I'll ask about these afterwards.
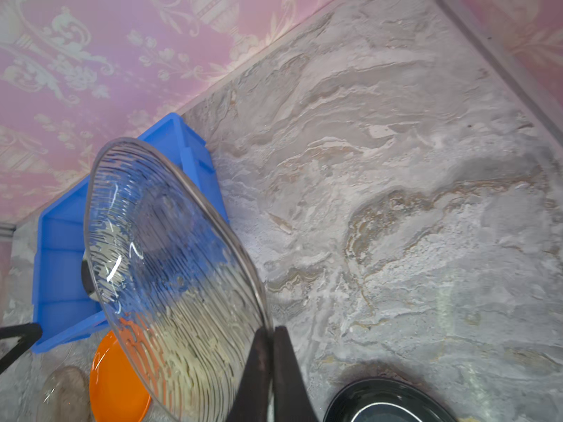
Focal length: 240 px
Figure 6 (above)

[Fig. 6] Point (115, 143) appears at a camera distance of 12 centimeters.
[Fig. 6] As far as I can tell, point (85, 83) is 42 centimeters from the camera.
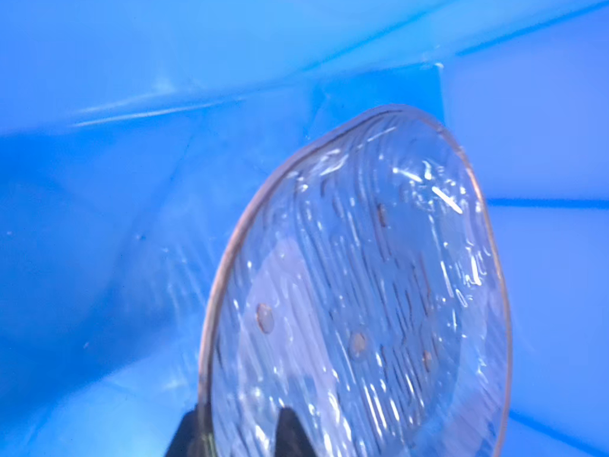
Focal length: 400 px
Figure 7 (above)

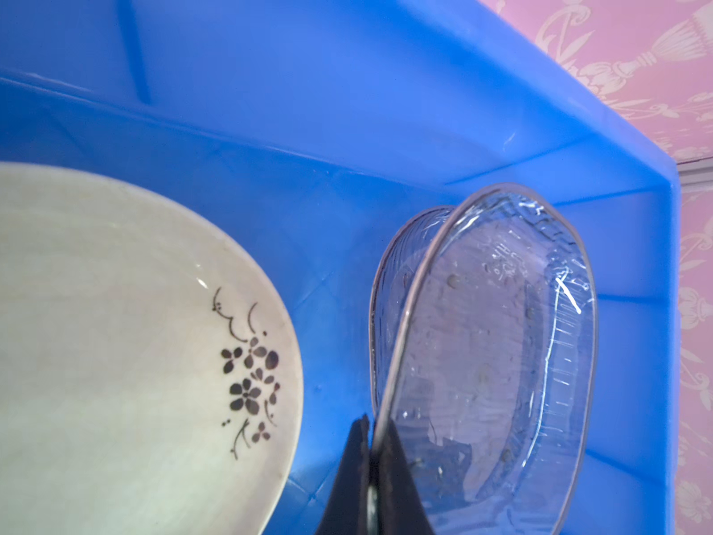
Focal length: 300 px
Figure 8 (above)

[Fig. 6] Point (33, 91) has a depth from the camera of 40 centimeters.
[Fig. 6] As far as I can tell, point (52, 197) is 65 centimeters from the camera.
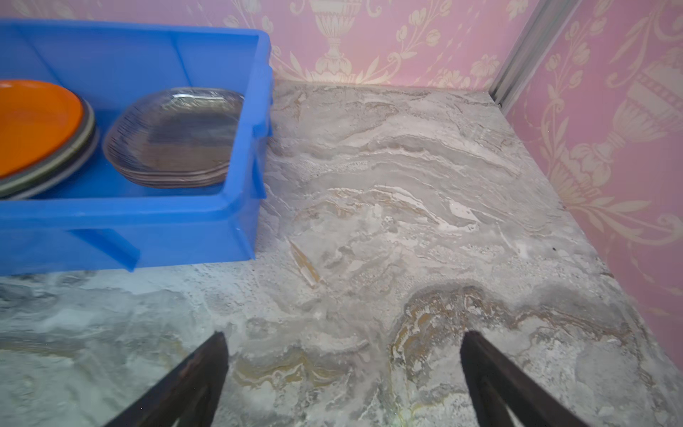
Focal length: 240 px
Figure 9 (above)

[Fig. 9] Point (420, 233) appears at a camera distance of 26 centimeters.
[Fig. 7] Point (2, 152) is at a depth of 8 centimeters.
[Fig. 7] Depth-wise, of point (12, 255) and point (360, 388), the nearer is point (12, 255).
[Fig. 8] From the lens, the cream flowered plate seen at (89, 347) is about 11 centimeters away.
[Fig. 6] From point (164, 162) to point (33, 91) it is 53 centimeters.
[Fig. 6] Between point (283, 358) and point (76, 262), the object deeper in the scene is point (76, 262).
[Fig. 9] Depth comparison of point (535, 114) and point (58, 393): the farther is point (535, 114).
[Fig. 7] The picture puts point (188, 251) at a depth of 12 centimeters.
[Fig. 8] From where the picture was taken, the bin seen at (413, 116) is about 11 centimeters away.
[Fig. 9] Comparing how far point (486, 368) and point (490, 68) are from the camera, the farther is point (490, 68).
